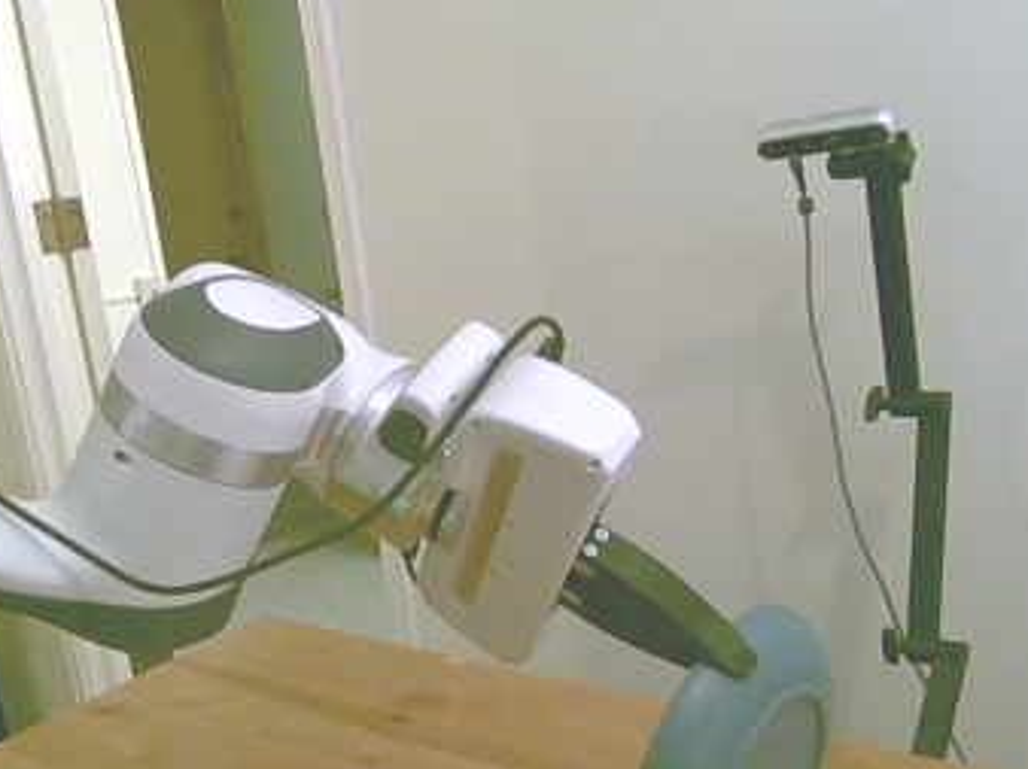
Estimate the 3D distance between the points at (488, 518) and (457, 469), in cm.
4.0
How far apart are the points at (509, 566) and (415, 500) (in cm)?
6.1
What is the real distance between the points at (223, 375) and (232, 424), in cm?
2.2
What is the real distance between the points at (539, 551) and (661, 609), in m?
0.064
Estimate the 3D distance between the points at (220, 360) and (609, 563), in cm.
20.9
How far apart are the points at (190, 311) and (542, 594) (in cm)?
22.5
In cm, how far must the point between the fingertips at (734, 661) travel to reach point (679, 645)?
2.7
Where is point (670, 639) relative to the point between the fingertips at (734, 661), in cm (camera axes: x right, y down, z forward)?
-3.1, -1.0, 0.3
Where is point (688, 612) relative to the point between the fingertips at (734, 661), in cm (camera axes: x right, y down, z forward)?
-2.3, -2.4, -0.5
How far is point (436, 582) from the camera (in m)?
0.650
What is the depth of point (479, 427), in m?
0.531
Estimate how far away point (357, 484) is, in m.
0.586
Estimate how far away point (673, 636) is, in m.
0.575
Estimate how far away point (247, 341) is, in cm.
51.0
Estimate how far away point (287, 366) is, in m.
0.518
